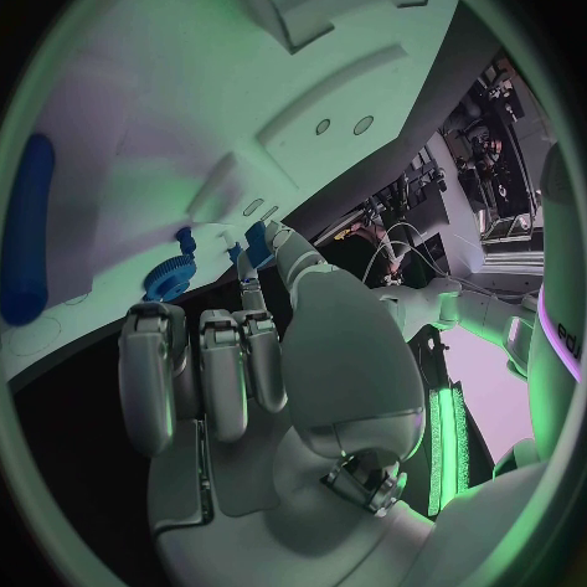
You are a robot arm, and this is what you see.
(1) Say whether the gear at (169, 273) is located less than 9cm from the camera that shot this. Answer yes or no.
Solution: No.
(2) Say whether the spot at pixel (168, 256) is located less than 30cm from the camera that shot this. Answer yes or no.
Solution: Yes.
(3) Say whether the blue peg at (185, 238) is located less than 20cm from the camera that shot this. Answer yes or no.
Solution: Yes.
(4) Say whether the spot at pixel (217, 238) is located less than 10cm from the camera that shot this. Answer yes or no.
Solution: No.
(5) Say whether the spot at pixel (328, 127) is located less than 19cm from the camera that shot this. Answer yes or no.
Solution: Yes.
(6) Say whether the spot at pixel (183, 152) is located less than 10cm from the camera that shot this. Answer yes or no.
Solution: Yes.
